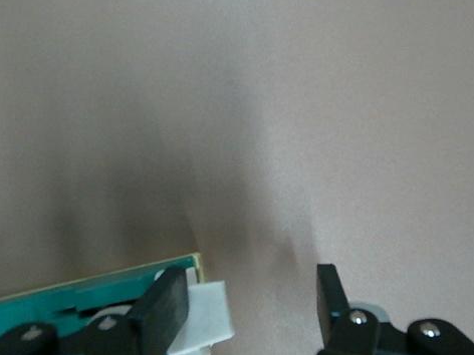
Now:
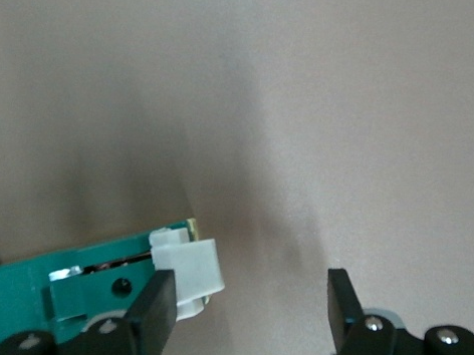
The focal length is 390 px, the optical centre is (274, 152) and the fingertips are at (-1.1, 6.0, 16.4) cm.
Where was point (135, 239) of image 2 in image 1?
[138, 279]
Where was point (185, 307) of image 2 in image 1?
out of view
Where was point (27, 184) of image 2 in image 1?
[22, 214]
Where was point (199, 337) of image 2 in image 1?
out of view
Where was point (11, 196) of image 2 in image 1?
[4, 227]
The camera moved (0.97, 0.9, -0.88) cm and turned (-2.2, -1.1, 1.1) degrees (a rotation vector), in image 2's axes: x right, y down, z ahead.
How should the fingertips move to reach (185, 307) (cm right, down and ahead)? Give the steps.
Same point in image 1: out of view, so can't triangulate
Depth ~ 16.2 cm
Right of the camera = (x - centre x) * depth / focal length = (185 - 274) * 16.2 / 390 = -3.7 cm
Down from the camera = (y - centre y) * depth / focal length = (307 - 152) * 16.2 / 390 = 6.4 cm
Offset = (right, down, depth) - fingertips = (-3.7, 6.4, 16.2) - (-1.1, 6.0, 16.4) = (-2.6, 0.4, -0.2) cm
Between the fingers? maybe
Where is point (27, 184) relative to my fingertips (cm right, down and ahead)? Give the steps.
Same point in image 1: (22, 214)
Lens distortion: small
Corrected for the turn = (22, 214) rotated by (2.2, 1.1, -1.1) degrees = (35, 203)
Shift in y = 203 - 184 = 19 px
Pixels from centre = 203 - 152 = 51 px
Depth = (focal length * move down - pixels from centre * move ahead) / shift = (390 * 0.9 - 51 * (-0.88)) / 19 = (351 - (-44.88)) / 19 = 395.88 / 19 = 20.8 cm
Right of the camera = (x - centre x) * depth / focal length = (27 - 274) * 20.8 / 390 = -13.2 cm
Down from the camera = (y - centre y) * depth / focal length = (184 - 152) * 20.8 / 390 = 1.7 cm
Offset = (right, down, depth) - fingertips = (-13.2, 1.7, 20.8) - (-1.1, 6.0, 16.4) = (-12.1, -4.3, 4.4) cm
Between the fingers? no
